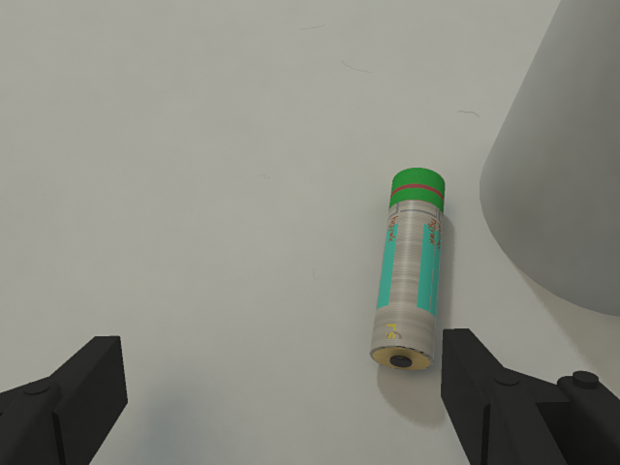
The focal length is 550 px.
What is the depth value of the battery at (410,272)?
16.3 centimetres.
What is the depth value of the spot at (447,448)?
15.4 centimetres.
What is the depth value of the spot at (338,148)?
21.2 centimetres.
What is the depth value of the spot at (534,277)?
18.2 centimetres.
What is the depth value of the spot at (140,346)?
16.7 centimetres.
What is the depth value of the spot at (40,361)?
16.4 centimetres.
